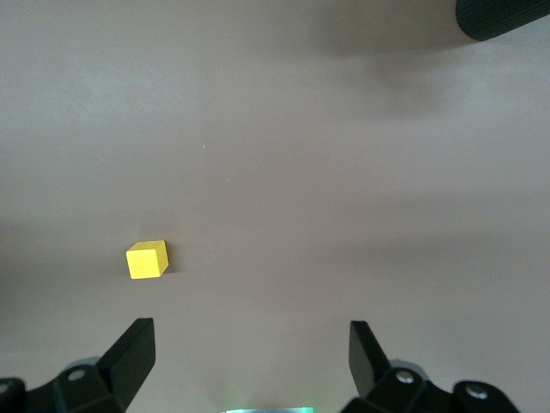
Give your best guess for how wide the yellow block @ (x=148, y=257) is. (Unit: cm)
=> 6.3 cm
